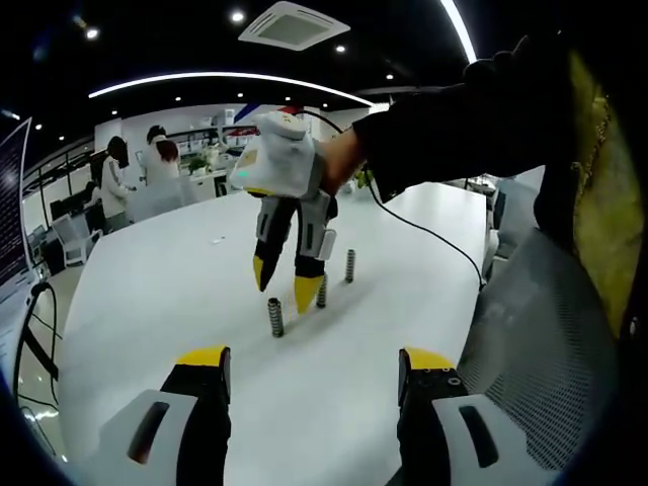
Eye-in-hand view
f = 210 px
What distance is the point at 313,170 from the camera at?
about 7.5 inches
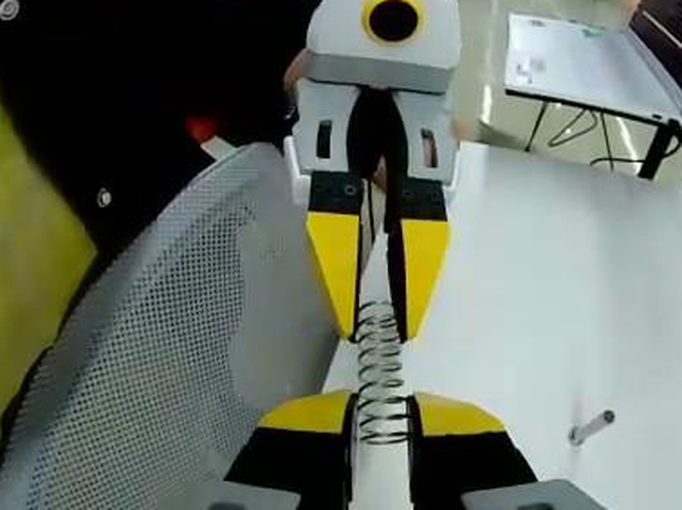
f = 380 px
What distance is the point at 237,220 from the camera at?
about 10.9 inches
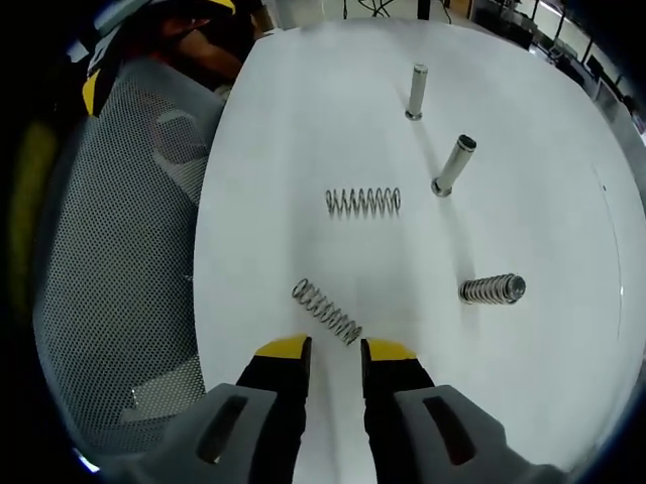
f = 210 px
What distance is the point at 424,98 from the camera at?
about 6.9 inches
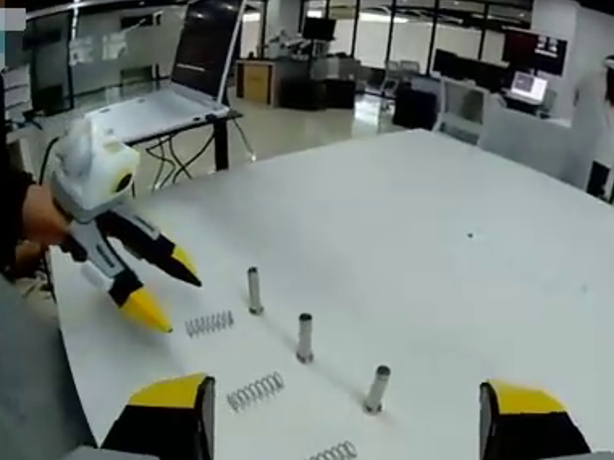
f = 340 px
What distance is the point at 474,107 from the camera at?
about 90.4 inches
